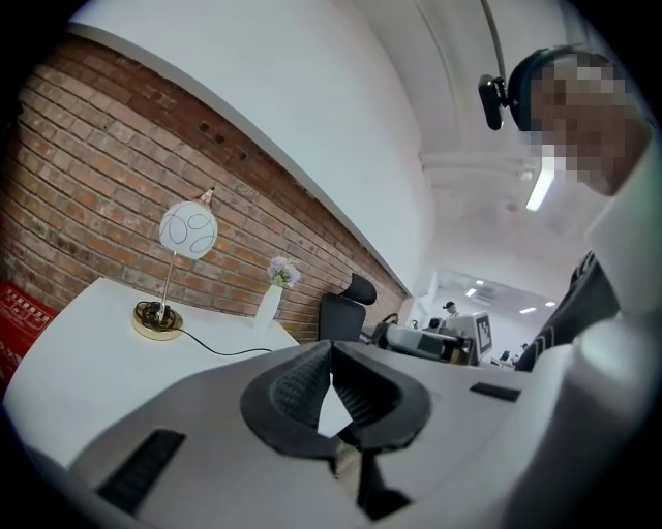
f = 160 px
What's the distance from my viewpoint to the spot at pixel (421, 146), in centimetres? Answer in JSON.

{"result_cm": 151.7}

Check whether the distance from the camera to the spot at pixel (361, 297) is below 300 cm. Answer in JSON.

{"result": true}

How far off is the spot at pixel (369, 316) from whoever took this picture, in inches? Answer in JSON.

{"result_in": 69.1}

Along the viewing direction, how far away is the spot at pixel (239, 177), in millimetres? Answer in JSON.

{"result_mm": 522}

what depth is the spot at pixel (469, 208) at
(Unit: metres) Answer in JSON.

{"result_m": 2.173}

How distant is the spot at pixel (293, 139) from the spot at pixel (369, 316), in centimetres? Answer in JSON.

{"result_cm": 176.9}

